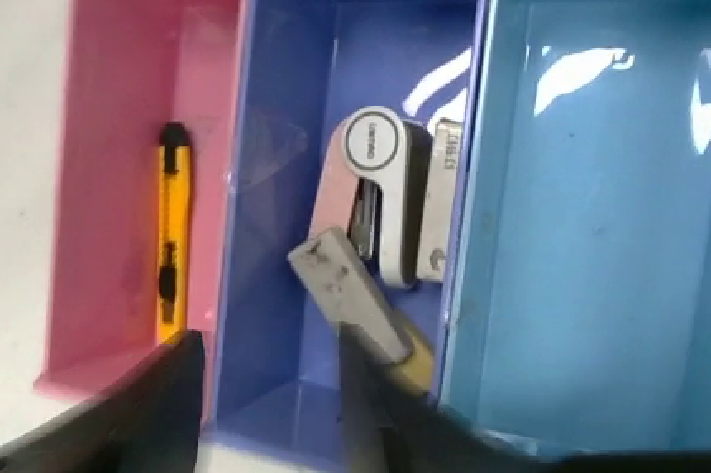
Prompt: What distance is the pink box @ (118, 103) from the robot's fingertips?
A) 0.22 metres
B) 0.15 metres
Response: B

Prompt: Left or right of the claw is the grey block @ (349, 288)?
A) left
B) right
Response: B

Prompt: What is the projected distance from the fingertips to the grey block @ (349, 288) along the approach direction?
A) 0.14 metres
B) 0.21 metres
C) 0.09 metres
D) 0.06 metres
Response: D

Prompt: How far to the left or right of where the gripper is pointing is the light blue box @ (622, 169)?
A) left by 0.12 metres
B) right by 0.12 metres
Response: B

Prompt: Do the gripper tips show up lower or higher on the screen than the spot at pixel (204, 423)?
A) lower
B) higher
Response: B

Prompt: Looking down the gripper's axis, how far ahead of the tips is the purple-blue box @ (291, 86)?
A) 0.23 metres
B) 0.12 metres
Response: B

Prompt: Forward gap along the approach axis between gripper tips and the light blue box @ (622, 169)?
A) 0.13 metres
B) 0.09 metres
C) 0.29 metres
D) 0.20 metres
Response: B

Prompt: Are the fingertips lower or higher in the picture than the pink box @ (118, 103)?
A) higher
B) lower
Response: B

